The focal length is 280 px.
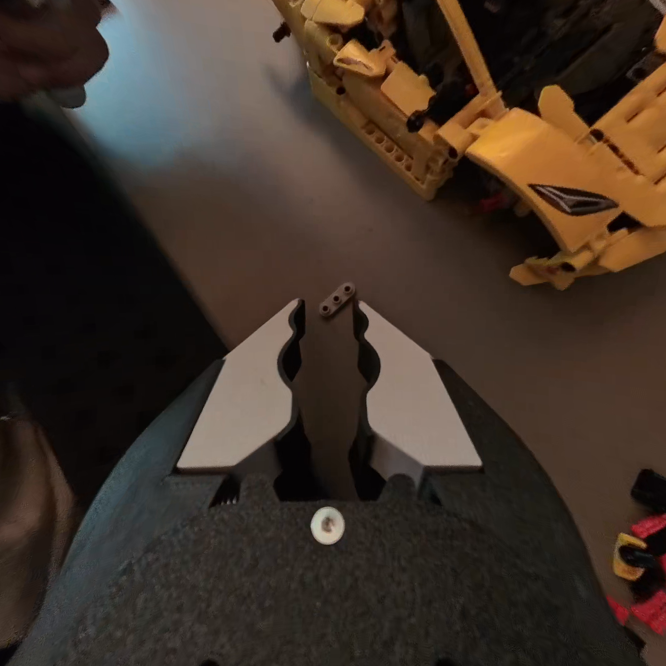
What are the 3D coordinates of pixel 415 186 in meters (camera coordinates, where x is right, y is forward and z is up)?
(0.045, 0.153, 0.080)

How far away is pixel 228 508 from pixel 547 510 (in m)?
0.062

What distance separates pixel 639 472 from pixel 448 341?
0.100 meters

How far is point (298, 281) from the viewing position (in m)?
0.163

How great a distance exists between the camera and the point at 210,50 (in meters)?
0.191

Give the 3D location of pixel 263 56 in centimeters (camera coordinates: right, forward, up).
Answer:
(-4.5, 18.3, 18.2)

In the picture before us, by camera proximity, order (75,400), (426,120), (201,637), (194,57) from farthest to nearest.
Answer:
(194,57), (75,400), (426,120), (201,637)

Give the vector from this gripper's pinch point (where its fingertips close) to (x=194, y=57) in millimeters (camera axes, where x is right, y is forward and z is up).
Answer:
(-94, 40, 174)

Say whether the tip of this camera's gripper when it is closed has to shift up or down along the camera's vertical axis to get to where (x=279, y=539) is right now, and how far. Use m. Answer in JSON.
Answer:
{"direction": "down", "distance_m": 0.050}

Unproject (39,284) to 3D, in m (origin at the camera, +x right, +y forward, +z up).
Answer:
(-0.169, 0.161, 0.028)

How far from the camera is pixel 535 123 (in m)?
0.103

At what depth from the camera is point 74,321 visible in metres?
0.155

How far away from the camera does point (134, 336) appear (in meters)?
0.152

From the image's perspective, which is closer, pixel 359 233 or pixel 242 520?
pixel 242 520

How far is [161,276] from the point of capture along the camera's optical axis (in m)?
0.164

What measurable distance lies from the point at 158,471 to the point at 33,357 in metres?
0.157

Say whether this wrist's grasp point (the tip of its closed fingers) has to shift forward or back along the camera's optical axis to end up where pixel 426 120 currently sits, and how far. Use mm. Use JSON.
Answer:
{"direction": "back", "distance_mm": 31}

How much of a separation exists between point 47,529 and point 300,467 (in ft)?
0.472

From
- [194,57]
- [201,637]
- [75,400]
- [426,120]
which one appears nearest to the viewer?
[201,637]

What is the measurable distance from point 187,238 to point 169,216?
0.070 feet

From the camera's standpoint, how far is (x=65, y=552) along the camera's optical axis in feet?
0.488

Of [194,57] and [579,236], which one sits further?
[194,57]

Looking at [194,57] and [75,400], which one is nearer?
[75,400]

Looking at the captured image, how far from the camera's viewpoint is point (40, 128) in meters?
0.185

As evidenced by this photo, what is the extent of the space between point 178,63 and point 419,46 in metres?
0.170

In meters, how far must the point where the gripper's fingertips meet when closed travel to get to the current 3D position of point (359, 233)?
0.045

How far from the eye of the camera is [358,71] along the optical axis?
4.87 inches
